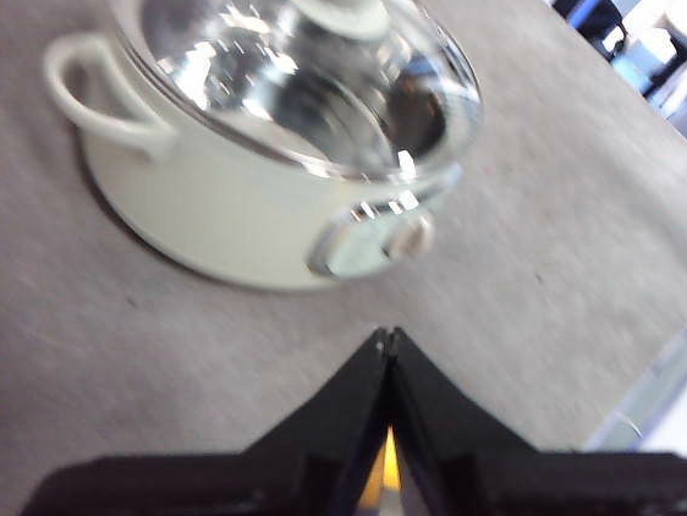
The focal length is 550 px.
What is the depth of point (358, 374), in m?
0.103
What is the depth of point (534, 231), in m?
0.563
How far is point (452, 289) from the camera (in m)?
0.468
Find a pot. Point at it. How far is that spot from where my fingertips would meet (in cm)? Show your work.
Where the fingertips would meet: pixel (387, 346), depth ≈ 13.3 cm
Pot: pixel (220, 203), depth ≈ 30.2 cm
Ahead = object depth - fingertip depth = 30.2 - 13.3 = 16.9 cm
Right of the fingertips ≈ -9.1 cm
Down from the fingertips ≈ -4.4 cm
Distance = √(ahead² + right² + down²) = √(16.9² + (-9.1)² + (-4.4)²) = 19.7 cm
